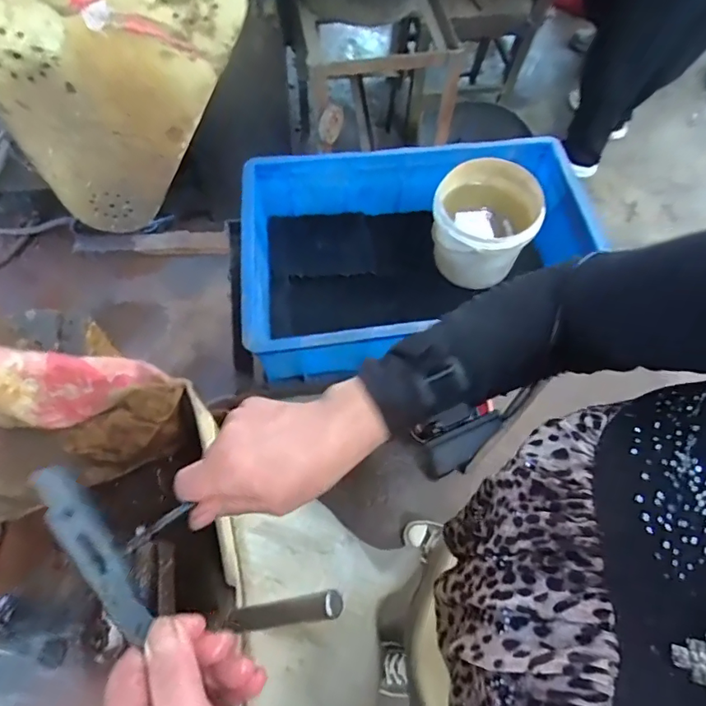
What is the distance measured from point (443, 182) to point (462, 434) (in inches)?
19.63

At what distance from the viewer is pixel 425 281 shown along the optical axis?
84.1 cm

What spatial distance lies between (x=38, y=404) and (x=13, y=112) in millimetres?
940

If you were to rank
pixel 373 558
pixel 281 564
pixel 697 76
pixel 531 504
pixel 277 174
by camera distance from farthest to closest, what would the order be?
pixel 697 76
pixel 277 174
pixel 373 558
pixel 281 564
pixel 531 504

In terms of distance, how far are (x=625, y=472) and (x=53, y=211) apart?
1.922m

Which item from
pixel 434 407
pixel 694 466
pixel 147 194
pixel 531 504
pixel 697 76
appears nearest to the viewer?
pixel 694 466

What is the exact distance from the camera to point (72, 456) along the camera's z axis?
1.767 feet

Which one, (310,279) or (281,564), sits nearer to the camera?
(281,564)

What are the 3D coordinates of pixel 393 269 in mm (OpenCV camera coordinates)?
(71, -147, 843)

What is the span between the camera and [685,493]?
224 mm

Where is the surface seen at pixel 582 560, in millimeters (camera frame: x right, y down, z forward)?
(110, 100, 236)

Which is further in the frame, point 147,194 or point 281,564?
point 147,194

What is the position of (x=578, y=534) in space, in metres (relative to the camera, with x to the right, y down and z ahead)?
(0.111, 0.089, 0.243)

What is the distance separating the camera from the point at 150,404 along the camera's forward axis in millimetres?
508

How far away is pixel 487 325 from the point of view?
352mm

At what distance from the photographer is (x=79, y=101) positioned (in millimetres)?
1061

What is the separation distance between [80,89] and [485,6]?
126.0cm

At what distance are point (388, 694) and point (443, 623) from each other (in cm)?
92.4

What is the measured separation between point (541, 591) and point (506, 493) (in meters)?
0.059

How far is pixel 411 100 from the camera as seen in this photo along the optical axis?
184.9 centimetres

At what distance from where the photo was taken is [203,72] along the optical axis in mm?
1031

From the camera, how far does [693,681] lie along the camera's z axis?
0.628 ft

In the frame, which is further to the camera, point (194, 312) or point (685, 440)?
point (194, 312)
